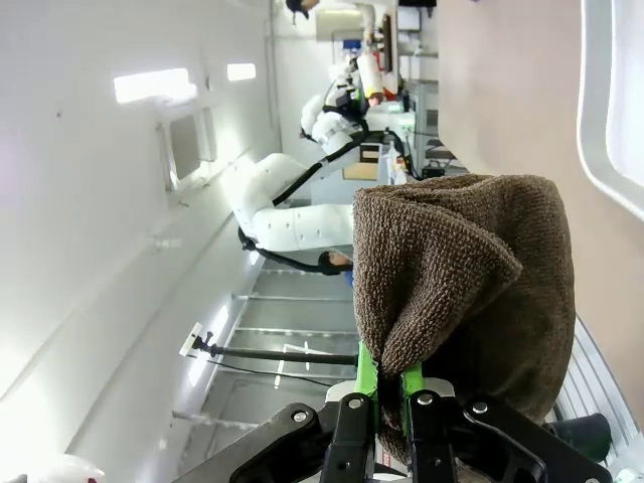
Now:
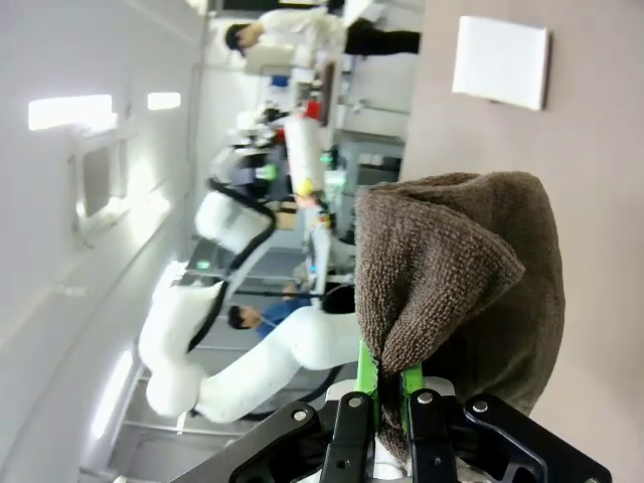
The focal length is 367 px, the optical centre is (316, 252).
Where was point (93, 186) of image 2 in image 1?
[182, 151]
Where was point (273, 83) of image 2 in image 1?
[346, 46]
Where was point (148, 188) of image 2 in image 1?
[236, 153]
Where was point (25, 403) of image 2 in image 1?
[123, 346]
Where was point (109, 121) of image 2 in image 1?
[188, 91]
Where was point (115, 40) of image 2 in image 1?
[185, 20]
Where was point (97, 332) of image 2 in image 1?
[193, 284]
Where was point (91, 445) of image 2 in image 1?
[186, 392]
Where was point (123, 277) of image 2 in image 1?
[217, 234]
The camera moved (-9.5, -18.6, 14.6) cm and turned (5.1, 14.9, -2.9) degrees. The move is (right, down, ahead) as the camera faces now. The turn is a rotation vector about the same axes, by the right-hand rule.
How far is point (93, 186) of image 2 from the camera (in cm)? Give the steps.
In image 1: (182, 151)
Lens distortion: too large to triangulate
Depth ≈ 252.0 cm
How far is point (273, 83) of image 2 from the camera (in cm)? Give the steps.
In image 1: (346, 46)
Lens distortion: too large to triangulate
Depth ≈ 538.5 cm
